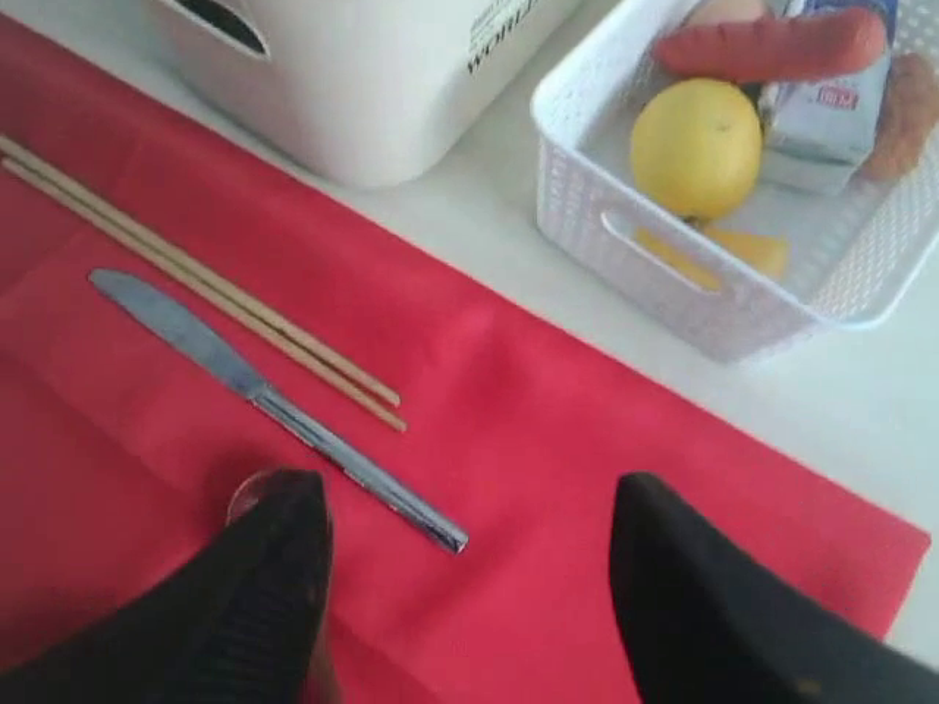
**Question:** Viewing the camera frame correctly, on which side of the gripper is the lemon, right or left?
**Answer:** right

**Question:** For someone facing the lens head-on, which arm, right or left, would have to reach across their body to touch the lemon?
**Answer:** right

